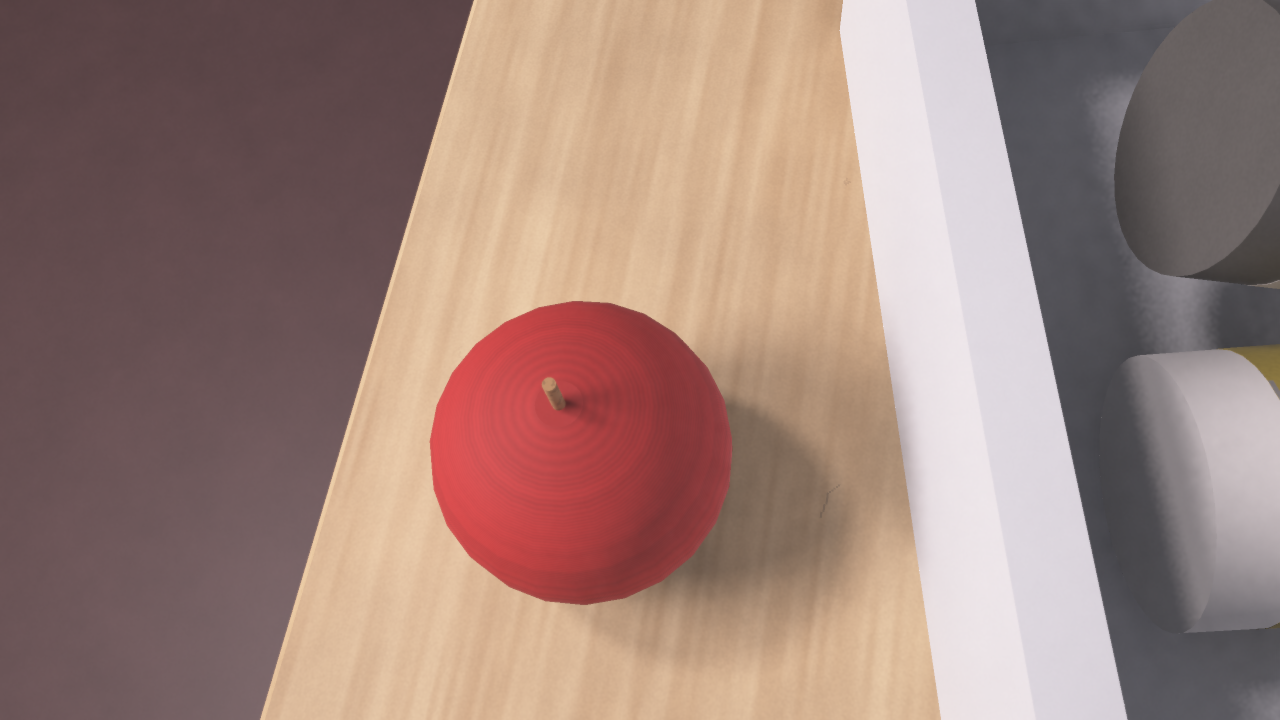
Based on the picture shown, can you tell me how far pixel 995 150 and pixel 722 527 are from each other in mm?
102

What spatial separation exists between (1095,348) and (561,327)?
127mm

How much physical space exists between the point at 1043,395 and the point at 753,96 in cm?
14.3

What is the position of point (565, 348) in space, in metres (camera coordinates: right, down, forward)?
(-0.014, -0.002, 0.195)

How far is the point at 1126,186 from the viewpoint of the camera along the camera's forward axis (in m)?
0.206

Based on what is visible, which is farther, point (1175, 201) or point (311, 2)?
point (311, 2)

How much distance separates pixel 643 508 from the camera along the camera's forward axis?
0.190m

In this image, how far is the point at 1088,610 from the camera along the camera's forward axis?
15.0 cm

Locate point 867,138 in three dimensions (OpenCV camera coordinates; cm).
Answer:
(5.5, -5.4, 25.2)

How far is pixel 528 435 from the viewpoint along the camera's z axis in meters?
0.189

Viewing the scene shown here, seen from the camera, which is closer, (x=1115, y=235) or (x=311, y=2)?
(x=1115, y=235)

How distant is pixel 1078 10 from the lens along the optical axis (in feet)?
0.864

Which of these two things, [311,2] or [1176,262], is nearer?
[1176,262]

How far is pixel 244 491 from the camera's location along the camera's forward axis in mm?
1090

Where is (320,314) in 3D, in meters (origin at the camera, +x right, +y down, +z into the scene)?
(-0.356, -0.051, 1.161)

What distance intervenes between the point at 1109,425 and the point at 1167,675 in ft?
0.170

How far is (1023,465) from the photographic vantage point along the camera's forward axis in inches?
6.27

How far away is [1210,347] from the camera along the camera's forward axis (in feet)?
0.779

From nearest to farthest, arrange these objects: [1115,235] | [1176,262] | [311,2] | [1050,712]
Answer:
[1050,712]
[1176,262]
[1115,235]
[311,2]

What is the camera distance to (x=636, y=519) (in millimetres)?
190

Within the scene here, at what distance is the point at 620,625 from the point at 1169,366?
12.3 cm

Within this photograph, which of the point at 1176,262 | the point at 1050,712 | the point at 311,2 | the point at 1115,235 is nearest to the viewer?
the point at 1050,712
